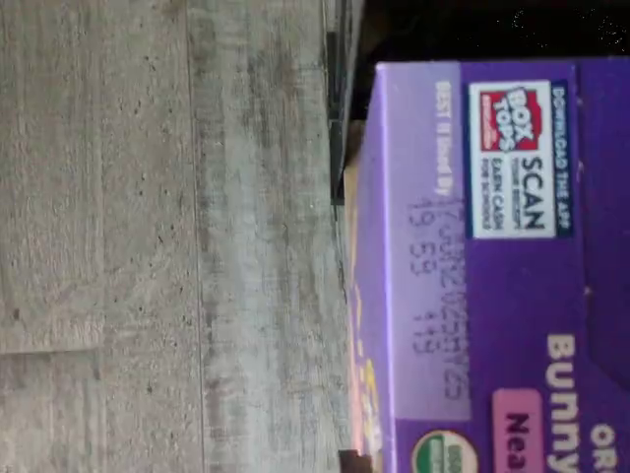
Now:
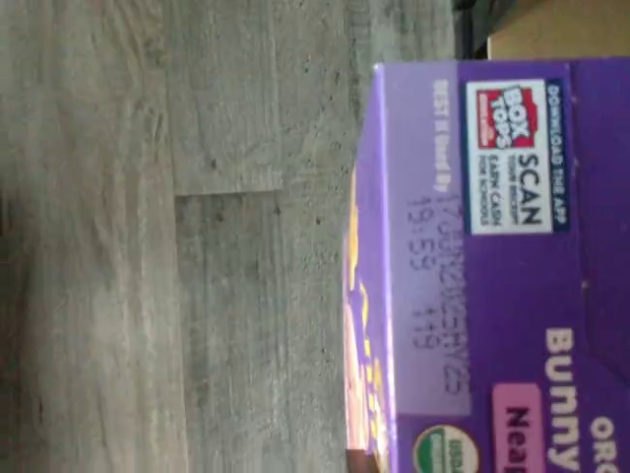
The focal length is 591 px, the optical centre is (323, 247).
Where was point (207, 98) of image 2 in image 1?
[11, 227]
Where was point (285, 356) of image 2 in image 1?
out of view
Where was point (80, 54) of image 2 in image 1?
out of view
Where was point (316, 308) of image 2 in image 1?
out of view
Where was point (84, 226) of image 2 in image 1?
out of view
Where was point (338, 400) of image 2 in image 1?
out of view
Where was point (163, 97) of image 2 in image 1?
out of view
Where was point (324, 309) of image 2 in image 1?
out of view
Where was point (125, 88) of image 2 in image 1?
out of view
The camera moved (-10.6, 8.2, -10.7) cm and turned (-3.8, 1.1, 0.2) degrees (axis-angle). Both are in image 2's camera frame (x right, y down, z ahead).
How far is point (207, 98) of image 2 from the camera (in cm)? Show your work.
In image 1: (11, 227)
Lens distortion: small
With the camera's turn undone = (11, 227) rotated by (3.8, -1.1, -0.2) degrees = (-5, 188)
Disparity in x = -5 - 207 = -212 px
Pixels from centre = -5 - 323 = -328 px
Depth = (focal length * move right - pixels from centre * move ahead) / disparity = (591 * (-10.6) - (-328) * (-10.7)) / (-212) = (-6264.6 - 3509.6) / (-212) = -9774.2 / (-212) = 46.1 cm
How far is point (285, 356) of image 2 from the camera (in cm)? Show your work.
In image 1: out of view, so can't triangulate
Depth: about 46.3 cm
